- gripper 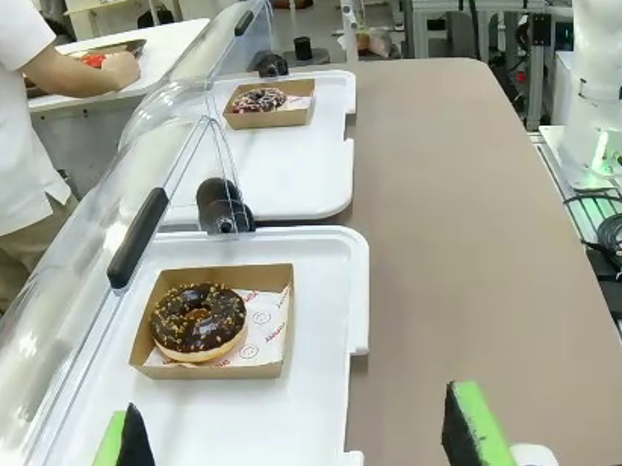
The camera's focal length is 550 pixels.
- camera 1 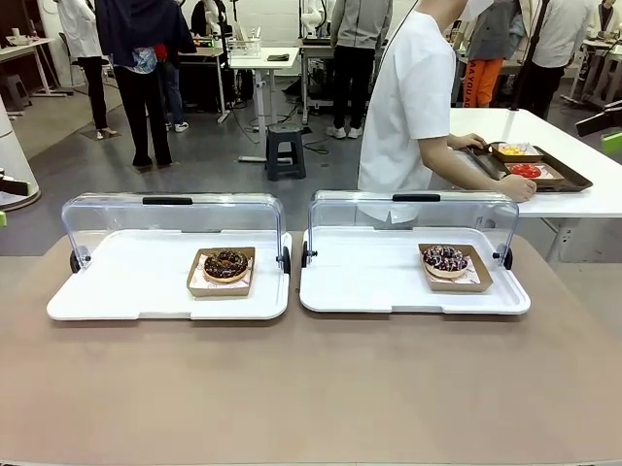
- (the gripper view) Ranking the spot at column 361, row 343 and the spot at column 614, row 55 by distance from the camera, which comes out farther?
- the spot at column 614, row 55
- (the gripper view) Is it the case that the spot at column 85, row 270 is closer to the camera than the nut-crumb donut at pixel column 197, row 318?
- yes
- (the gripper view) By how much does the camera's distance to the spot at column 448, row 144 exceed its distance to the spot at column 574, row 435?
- 38.5 centimetres
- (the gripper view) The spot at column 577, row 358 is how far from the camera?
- 46.5 centimetres
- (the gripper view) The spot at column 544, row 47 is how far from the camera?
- 226.8 centimetres
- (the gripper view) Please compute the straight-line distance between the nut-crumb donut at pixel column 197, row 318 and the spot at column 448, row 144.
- 47.2 centimetres
